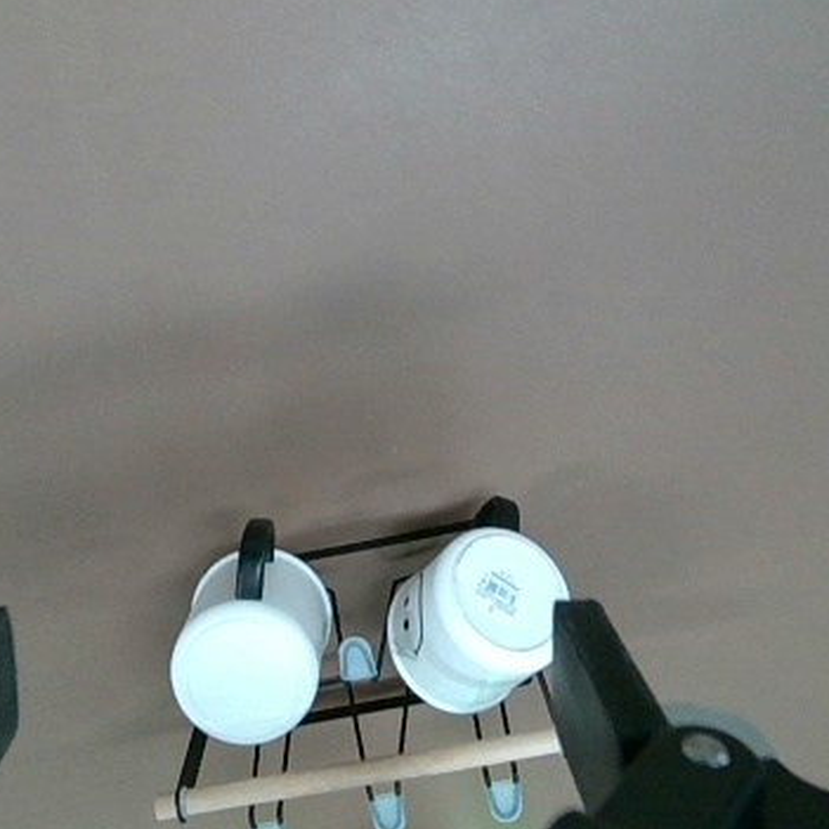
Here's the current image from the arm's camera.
<question>What left-right and up-down translation of the end effector aligns it with the cup at (468, 624), leaving depth alone? Tell me briefly.</question>
<answer>Move the gripper 8.3 centimetres right and 17.2 centimetres down.</answer>
<question>From the fingertips, how far forward (along the gripper axis) is the cup at (468, 624)? Tell me briefly.</question>
<answer>33.5 centimetres along the approach axis.</answer>
